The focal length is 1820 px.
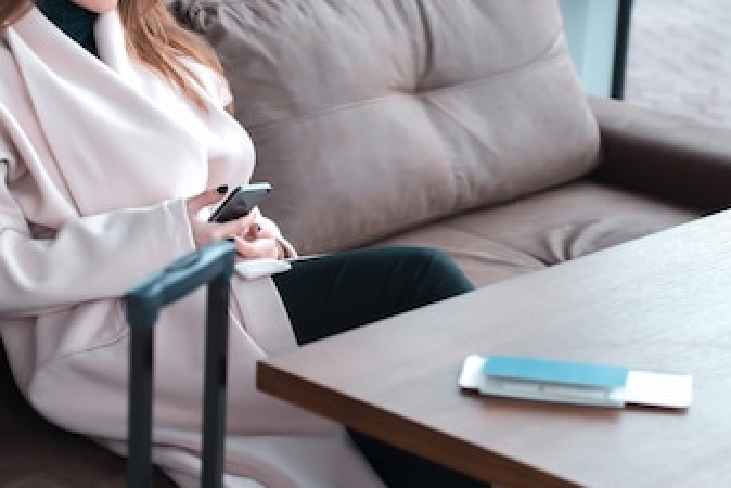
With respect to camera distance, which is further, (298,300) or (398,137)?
(398,137)

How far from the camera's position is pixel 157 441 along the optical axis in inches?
84.7

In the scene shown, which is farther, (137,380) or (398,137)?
(398,137)

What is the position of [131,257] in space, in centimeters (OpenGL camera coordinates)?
(-28, -2, -215)

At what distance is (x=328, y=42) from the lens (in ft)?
9.09

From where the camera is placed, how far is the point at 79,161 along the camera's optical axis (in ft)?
7.31

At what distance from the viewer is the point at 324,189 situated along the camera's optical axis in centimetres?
269

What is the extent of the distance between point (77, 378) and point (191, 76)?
0.49 m

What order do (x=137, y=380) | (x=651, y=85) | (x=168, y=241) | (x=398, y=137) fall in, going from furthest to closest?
1. (x=651, y=85)
2. (x=398, y=137)
3. (x=168, y=241)
4. (x=137, y=380)

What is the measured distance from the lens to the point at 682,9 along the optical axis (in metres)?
4.25

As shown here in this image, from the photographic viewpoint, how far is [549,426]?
1630 mm

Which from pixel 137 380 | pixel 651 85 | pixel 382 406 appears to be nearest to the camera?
pixel 137 380

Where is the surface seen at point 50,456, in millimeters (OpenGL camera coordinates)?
(-376, -254, -2170)

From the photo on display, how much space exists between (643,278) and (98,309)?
654 mm

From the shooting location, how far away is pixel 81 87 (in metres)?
2.27

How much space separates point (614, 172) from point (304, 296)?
43.4 inches

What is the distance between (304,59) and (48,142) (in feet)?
1.98

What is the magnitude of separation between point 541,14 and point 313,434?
1250mm

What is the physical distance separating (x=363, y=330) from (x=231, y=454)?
331 mm

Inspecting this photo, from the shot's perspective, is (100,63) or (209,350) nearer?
(209,350)

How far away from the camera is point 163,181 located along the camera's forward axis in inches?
89.6

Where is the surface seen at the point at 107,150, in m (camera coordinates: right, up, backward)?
(-0.32, 0.12, -2.24)

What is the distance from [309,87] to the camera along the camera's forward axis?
2.71 meters
